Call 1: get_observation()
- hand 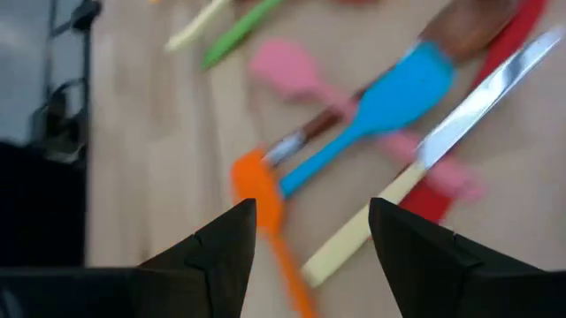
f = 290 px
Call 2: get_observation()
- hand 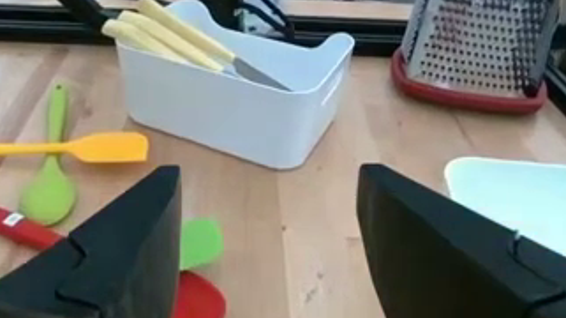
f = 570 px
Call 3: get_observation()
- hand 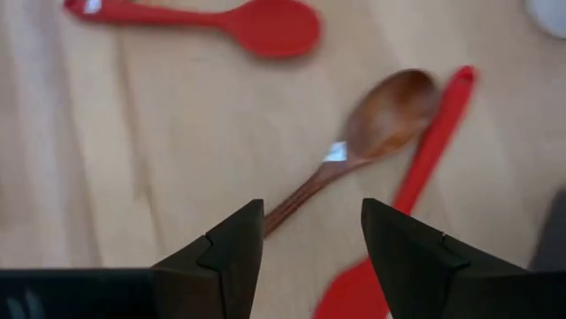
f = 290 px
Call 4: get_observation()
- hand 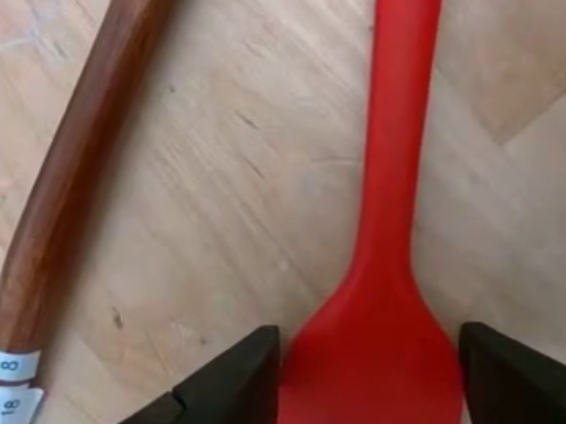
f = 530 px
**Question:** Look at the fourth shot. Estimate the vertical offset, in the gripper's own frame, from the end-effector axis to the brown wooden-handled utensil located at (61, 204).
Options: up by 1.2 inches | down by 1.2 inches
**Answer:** up by 1.2 inches

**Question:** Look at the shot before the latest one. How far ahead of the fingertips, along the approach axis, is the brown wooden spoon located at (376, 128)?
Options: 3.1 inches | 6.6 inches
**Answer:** 3.1 inches

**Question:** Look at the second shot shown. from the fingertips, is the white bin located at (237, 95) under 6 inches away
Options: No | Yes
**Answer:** No

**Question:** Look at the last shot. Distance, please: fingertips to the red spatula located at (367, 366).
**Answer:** 0.3 inches

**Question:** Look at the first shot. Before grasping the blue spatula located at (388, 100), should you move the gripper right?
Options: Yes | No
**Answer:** Yes

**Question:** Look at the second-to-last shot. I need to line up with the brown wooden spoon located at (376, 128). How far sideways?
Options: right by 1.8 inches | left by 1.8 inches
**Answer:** right by 1.8 inches

